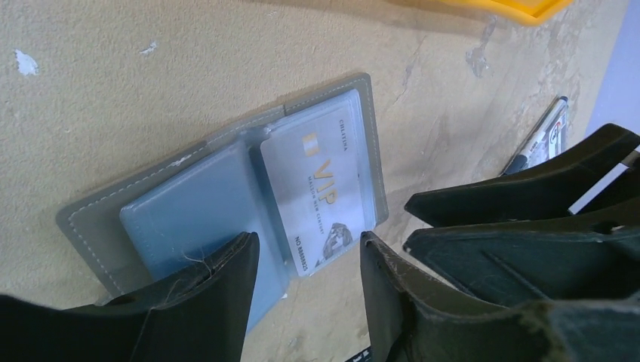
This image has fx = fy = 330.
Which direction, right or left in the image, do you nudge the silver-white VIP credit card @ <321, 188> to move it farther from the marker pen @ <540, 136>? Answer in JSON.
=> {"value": "left"}
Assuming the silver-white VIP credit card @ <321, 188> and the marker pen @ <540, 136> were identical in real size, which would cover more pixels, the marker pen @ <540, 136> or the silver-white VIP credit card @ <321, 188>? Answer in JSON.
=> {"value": "the silver-white VIP credit card"}
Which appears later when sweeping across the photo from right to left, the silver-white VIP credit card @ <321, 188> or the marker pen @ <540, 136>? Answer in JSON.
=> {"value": "the silver-white VIP credit card"}
